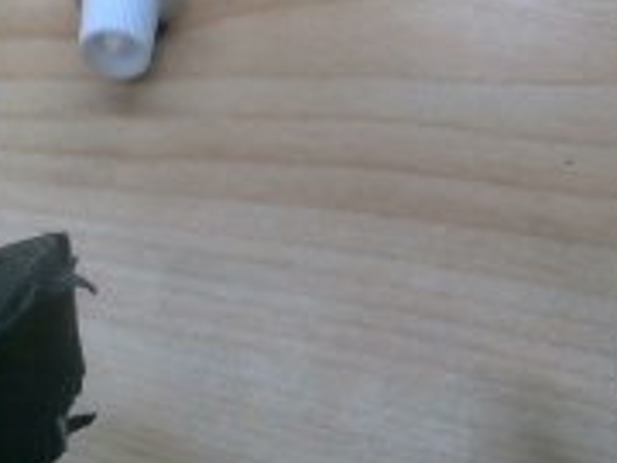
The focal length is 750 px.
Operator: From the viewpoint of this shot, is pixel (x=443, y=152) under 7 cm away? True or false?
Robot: False.
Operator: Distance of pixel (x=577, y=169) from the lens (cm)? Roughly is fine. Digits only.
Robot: 14
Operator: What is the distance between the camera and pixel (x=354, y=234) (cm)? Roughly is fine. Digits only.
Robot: 14
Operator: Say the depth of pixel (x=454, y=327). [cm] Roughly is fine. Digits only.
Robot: 13
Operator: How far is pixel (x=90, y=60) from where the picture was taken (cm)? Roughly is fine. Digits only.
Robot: 14
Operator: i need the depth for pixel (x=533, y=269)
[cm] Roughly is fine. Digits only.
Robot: 13
